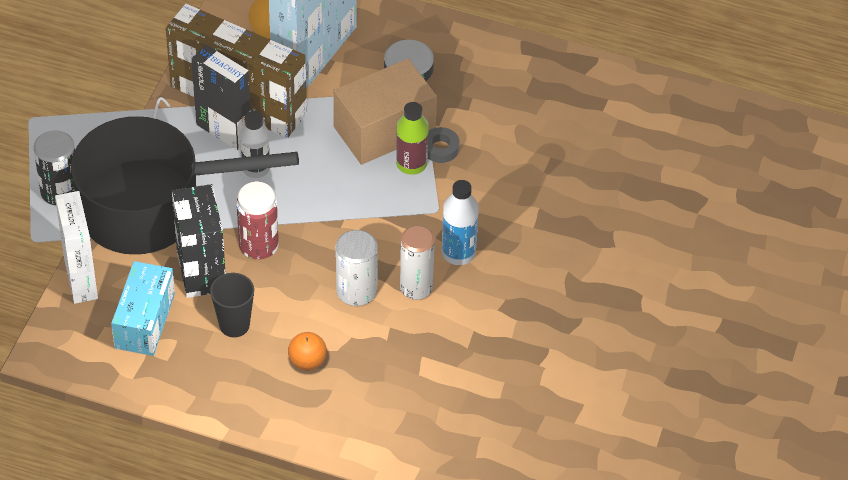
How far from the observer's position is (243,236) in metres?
4.134

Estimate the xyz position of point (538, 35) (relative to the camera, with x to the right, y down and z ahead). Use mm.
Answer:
(200, -357, 4487)

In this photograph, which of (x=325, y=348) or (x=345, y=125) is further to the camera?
(x=345, y=125)

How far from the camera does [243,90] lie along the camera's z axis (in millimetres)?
4218

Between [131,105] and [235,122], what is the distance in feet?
3.605

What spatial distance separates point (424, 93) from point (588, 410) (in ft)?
2.057

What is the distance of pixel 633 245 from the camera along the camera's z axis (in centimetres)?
420.9

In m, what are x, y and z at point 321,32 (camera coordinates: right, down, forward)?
(-0.174, -0.351, 4.352)

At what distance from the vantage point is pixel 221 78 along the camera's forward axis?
419.0cm

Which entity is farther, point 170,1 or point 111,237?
point 170,1

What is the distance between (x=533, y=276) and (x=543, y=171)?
221mm

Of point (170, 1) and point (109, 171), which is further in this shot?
point (170, 1)

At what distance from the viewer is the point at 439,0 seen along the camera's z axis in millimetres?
5508

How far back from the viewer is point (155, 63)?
211.86 inches

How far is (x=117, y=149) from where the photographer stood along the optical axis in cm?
425.1

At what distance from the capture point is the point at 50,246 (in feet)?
16.673

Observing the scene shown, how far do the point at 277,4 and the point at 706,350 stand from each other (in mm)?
902

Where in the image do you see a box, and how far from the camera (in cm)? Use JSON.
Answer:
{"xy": [143, 308], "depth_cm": 402.4}
